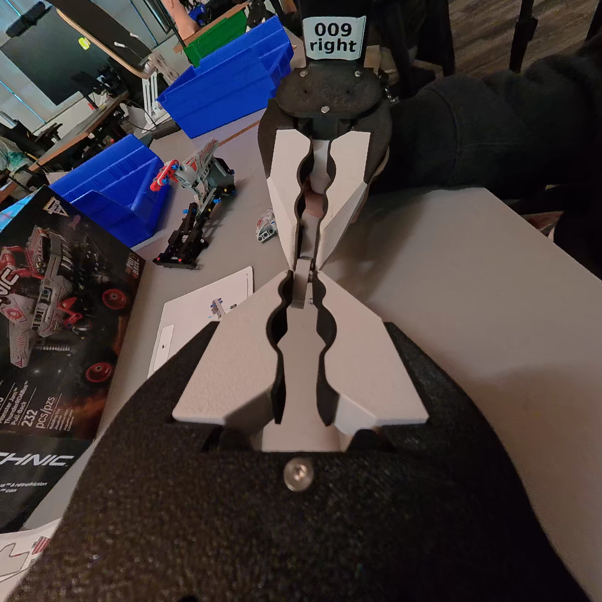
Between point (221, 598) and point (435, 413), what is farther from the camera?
point (435, 413)

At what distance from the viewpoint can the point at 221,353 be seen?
0.270 ft

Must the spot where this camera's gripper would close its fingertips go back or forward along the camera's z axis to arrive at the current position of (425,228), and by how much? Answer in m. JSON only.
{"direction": "forward", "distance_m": 0.075}

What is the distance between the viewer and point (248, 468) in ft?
0.17

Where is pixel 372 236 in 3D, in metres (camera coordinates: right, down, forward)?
(0.070, -0.063, 0.246)

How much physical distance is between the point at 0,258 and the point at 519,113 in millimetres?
464

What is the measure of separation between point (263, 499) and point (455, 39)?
10.556 ft

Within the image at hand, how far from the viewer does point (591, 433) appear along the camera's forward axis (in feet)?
0.40

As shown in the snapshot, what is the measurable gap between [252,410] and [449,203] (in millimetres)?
253

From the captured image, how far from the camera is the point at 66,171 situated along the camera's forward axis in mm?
2829

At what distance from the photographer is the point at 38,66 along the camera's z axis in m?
4.30

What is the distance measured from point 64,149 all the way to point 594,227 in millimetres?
3692

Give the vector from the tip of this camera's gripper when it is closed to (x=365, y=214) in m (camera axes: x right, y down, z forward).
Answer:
(0.068, -0.077, 0.115)

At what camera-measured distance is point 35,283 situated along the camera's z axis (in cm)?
24.8

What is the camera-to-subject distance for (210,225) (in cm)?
38.6

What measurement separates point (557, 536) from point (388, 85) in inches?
42.75

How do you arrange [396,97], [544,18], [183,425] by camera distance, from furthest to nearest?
[544,18], [396,97], [183,425]

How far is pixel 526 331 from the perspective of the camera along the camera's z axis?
15.6 cm

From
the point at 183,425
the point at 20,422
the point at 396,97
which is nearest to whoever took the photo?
the point at 183,425

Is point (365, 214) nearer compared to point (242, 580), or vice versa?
point (242, 580)

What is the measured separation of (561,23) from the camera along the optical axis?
5.244 ft

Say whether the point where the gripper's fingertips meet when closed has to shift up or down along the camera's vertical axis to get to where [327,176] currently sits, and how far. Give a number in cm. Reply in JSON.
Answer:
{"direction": "up", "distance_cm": 8.8}

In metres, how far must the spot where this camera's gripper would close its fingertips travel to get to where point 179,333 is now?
0.19

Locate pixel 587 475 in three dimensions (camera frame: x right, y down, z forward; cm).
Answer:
(13.2, 8.1, 11.7)

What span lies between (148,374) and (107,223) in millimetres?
292

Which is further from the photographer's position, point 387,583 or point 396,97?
point 396,97

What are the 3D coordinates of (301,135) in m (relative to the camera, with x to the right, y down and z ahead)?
(0.000, -0.113, 0.173)
